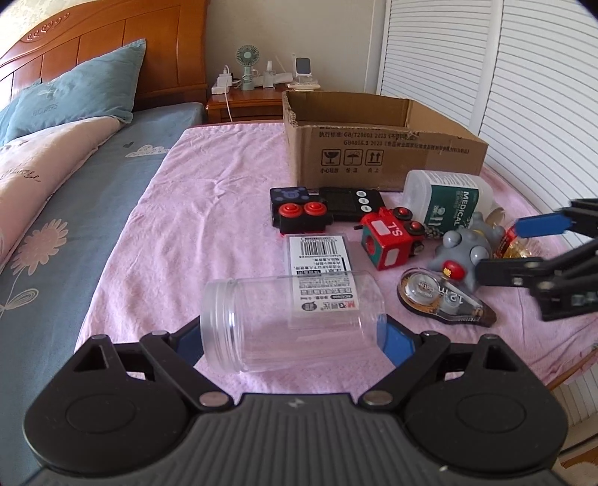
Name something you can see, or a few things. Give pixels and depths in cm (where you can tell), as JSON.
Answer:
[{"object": "open cardboard box", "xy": [378, 149], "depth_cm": 27.4}, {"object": "red toy cube", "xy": [388, 239], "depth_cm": 20.9}, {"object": "clear plastic jar", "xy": [287, 321]}, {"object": "flat barcode-labelled case", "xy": [318, 254], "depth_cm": 21.8}]

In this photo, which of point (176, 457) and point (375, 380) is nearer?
point (176, 457)

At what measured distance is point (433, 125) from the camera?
1.299ft

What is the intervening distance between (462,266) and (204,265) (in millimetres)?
210

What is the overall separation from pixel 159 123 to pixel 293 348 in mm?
904

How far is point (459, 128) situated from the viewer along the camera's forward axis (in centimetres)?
32.7

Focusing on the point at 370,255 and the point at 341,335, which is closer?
the point at 341,335

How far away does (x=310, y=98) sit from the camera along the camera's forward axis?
0.442m

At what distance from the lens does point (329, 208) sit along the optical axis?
271mm

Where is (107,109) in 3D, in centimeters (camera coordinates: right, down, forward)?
(-64.7, -48.6, 70.3)

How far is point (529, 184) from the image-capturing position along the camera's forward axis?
468mm

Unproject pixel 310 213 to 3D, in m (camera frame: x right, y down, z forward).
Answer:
(0.012, -0.031, 0.233)

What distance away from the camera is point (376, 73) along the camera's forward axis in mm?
1180

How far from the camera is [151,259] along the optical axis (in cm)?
22.4

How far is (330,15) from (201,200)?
130.1cm

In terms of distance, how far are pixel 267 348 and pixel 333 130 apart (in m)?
0.218

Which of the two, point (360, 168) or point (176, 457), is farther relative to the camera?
point (360, 168)

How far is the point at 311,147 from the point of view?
26.7 cm
